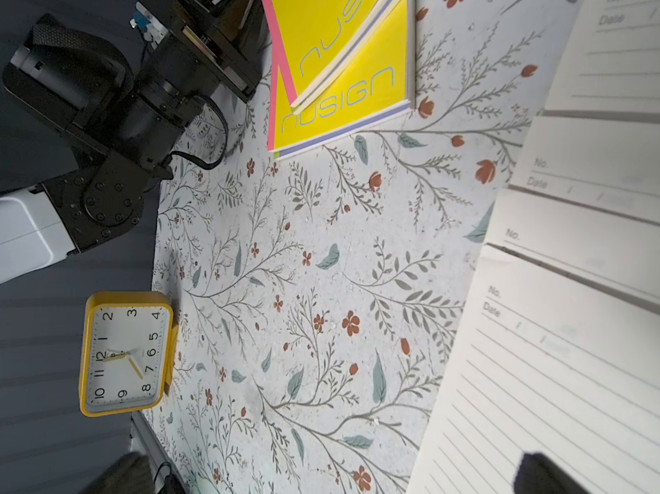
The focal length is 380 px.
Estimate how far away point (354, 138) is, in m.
0.275
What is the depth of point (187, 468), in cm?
47.5
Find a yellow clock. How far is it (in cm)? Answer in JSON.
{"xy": [126, 353], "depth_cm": 49.5}
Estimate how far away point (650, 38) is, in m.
0.150
